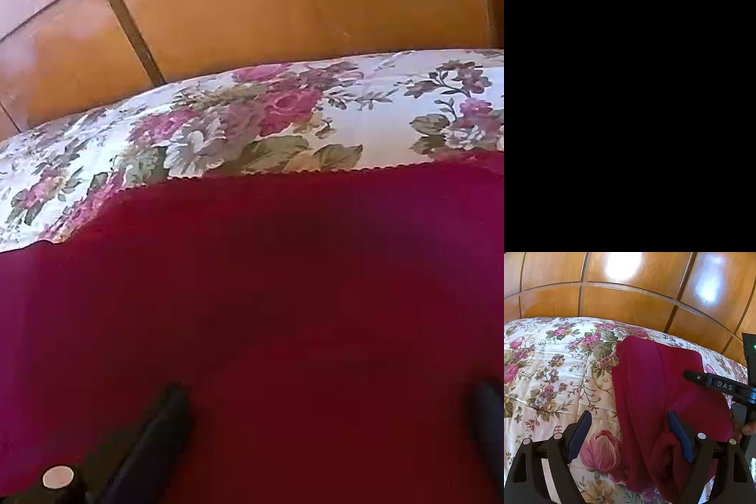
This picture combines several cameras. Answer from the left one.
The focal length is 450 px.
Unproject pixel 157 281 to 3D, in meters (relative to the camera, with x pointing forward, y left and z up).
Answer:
(0.150, 0.032, -0.010)

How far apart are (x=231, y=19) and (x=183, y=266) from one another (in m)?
0.35

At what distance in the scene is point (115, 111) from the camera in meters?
0.46

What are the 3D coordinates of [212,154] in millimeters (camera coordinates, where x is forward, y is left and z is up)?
(281, 27, 62)

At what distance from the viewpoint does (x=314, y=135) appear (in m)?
0.25

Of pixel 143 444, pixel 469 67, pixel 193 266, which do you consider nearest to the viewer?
pixel 143 444

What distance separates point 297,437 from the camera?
106 mm

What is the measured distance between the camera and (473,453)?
8.9cm

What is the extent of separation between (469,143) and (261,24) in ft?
0.94

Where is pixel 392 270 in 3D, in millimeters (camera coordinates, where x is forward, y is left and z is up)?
(128, -42, -5)

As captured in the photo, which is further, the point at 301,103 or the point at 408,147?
the point at 301,103

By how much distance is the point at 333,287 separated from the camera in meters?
0.13

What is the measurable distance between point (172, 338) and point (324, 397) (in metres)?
0.05

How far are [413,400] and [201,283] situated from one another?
0.08 m

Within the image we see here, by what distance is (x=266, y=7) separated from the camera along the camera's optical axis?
384 millimetres

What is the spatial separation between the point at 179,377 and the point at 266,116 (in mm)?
202

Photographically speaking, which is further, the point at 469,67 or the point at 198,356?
the point at 469,67

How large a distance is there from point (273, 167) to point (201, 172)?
2.09 inches

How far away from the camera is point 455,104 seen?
0.22 m

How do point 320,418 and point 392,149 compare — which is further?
point 392,149

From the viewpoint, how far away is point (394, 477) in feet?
0.30

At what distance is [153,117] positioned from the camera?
0.36 metres

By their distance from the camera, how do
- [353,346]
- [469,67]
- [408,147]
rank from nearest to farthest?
1. [353,346]
2. [408,147]
3. [469,67]
